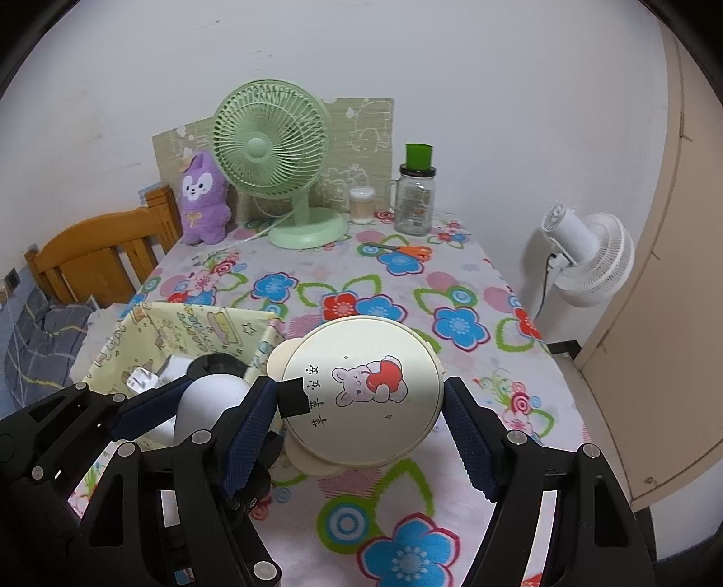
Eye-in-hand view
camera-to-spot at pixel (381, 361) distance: 12.3 cm.
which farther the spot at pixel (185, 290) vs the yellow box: The spot at pixel (185, 290).
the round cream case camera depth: 12.4 cm.
